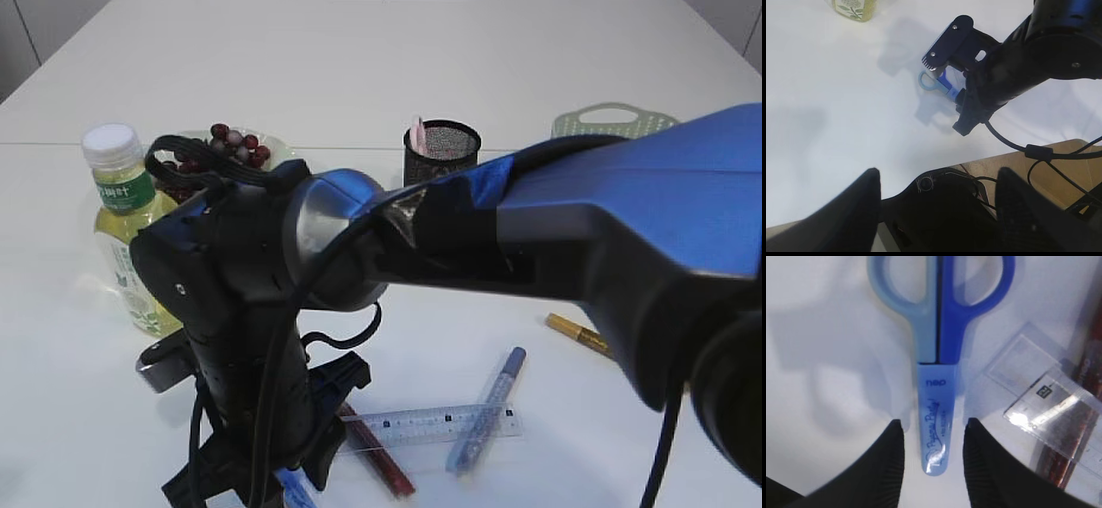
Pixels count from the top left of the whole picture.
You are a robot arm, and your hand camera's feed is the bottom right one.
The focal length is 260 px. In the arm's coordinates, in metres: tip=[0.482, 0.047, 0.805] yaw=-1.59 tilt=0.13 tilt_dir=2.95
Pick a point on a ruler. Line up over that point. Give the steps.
Ruler: at (1052, 408)
Where the gripper would land: (932, 424)
Offset right in the image ≈ 0.051 m
Offset up in the image ≈ 0.015 m
Image right, in the arm's axes = (cos(yaw), sin(yaw)) = (cos(-1.59), sin(-1.59)) = (-0.019, -1.000)
Image up, in the arm's axes = (-sin(yaw), cos(yaw)) = (1.000, -0.019)
Move = offset right × image right + offset up × image up = 0.051 × (-0.019, -1.000) + 0.015 × (1.000, -0.019) = (0.014, -0.051) m
New position = tip + move = (0.482, 0.047) + (0.014, -0.051) = (0.496, -0.004) m
Distance to move = √(0.014² + (-0.051)²) = 0.053 m
Lined up before the move (within 0.02 m)? 0.053 ≥ 0.02, so no
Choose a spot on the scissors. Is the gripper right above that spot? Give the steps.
Scissors: at (937, 372)
Where the gripper would land: (932, 424)
Offset right in the image ≈ 0.001 m
Offset up in the image ≈ 0.028 m
Image right, in the arm's axes = (cos(yaw), sin(yaw)) = (cos(-1.59), sin(-1.59)) = (-0.019, -1.000)
Image up, in the arm's axes = (-sin(yaw), cos(yaw)) = (1.000, -0.019)
Move = offset right × image right + offset up × image up = 0.001 × (-0.019, -1.000) + 0.028 × (1.000, -0.019) = (0.028, -0.002) m
New position = tip + move = (0.482, 0.047) + (0.028, -0.002) = (0.510, 0.045) m
Distance to move = √(0.028² + (-0.002)²) = 0.028 m
Lined up (within 0.02 m)? 0.028 ≥ 0.02, so no
